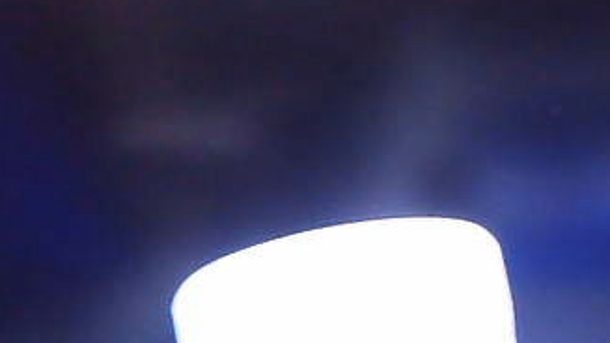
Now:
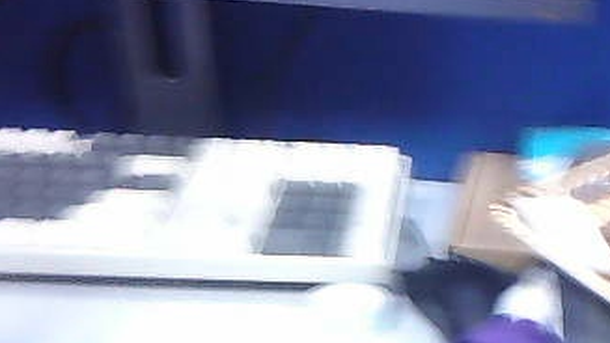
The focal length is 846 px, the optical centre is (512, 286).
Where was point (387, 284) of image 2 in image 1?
out of view
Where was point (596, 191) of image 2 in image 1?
out of view
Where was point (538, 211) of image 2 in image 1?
out of view
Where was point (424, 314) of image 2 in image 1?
out of view
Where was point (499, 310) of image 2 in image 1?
out of view
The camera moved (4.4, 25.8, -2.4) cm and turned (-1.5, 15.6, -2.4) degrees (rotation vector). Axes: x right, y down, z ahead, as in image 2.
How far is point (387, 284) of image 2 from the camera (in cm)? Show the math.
Match in image 1: out of view, so can't triangulate
Estimated depth ~ 53.4 cm
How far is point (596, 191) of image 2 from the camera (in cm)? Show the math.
Match in image 1: out of view, so can't triangulate
Estimated depth ~ 43.8 cm
